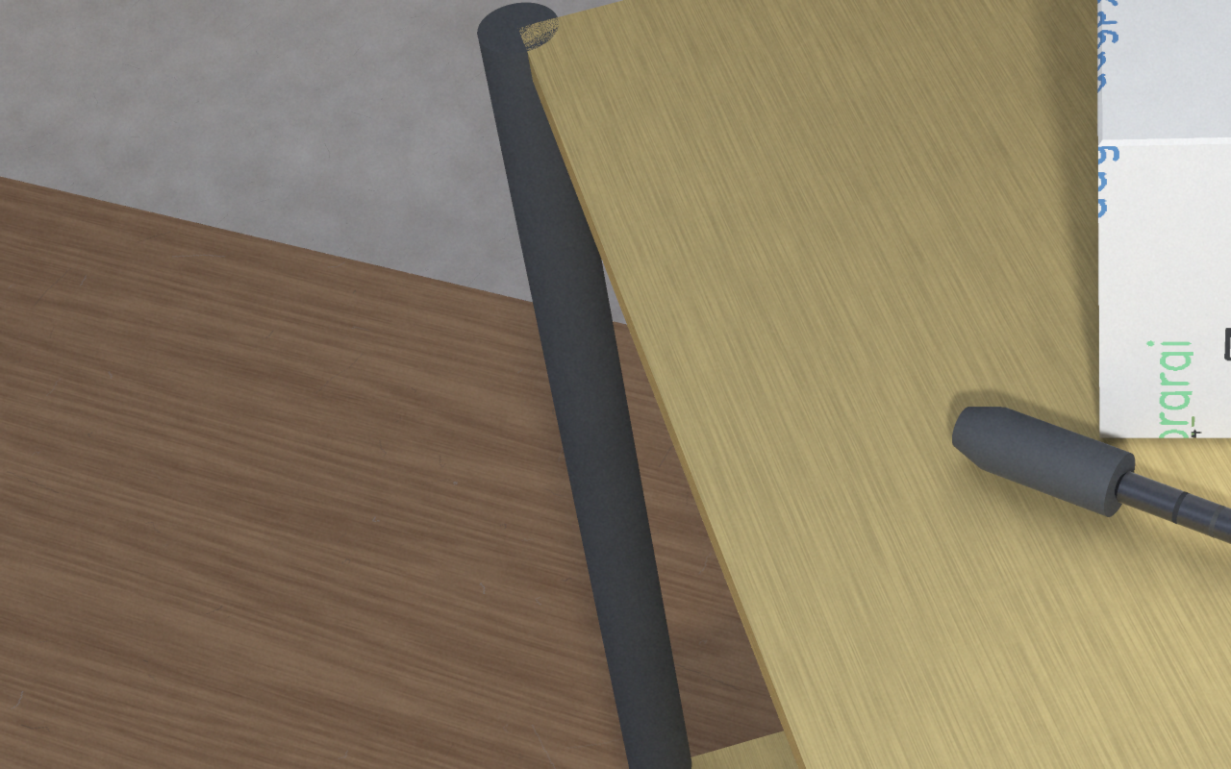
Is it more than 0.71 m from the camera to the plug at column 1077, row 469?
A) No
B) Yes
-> A) No
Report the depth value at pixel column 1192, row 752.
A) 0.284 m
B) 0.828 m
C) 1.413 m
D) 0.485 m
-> D) 0.485 m
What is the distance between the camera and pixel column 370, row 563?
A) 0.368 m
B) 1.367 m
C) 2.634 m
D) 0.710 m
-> B) 1.367 m
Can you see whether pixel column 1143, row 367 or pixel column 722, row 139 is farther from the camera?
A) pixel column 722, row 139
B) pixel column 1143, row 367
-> A) pixel column 722, row 139
